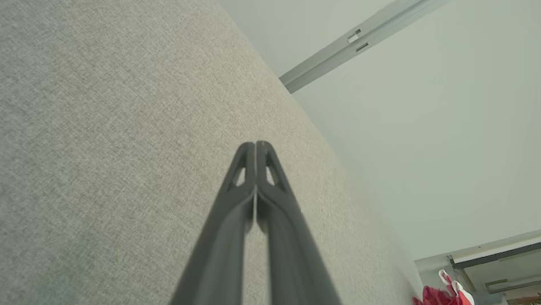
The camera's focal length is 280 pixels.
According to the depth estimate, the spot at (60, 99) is 0.15 m from the camera.
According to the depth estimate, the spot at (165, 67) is 0.22 m from the camera.
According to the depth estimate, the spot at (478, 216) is 1.05 m from the camera.
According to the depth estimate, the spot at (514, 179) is 0.93 m from the camera.
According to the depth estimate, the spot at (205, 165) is 0.22 m from the camera.
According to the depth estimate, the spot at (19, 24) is 0.14 m from the camera.
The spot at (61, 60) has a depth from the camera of 0.15 m.
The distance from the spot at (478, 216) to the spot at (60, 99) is 1.28 m.
